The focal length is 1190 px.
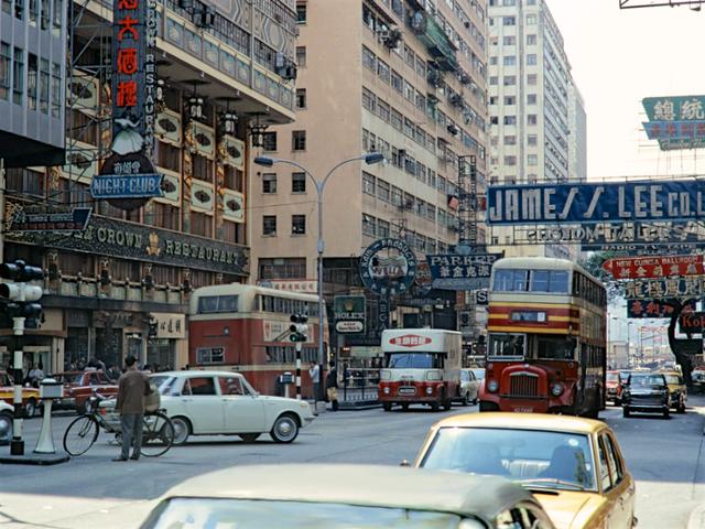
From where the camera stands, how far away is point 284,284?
6431 centimetres

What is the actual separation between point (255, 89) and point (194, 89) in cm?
389

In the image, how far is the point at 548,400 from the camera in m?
29.5

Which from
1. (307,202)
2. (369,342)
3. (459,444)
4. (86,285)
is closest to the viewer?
(459,444)

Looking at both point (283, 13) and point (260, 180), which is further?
point (260, 180)

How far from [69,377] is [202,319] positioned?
4871 millimetres

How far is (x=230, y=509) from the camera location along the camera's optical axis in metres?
4.41

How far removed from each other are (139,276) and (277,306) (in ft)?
47.6

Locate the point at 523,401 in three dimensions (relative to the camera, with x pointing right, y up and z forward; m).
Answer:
(4.29, -3.44, 29.88)

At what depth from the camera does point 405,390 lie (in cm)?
4159

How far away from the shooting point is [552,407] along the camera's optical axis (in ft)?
97.0

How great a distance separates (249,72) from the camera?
59.0 m

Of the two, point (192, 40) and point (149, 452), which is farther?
point (192, 40)

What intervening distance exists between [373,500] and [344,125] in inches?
2803

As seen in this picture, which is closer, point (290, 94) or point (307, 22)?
point (290, 94)

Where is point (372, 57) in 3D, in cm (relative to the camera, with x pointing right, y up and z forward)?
(134, 1355, 7819)

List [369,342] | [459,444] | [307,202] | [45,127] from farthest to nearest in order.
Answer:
1. [307,202]
2. [369,342]
3. [45,127]
4. [459,444]

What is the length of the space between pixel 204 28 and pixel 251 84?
240 inches

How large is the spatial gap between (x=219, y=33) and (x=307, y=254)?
21929 mm

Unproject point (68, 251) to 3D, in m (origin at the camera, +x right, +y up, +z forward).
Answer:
(-11.47, 0.51, 48.19)

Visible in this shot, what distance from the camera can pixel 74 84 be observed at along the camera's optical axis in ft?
158

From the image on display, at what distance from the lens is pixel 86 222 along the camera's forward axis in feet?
137

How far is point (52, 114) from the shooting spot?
41906mm
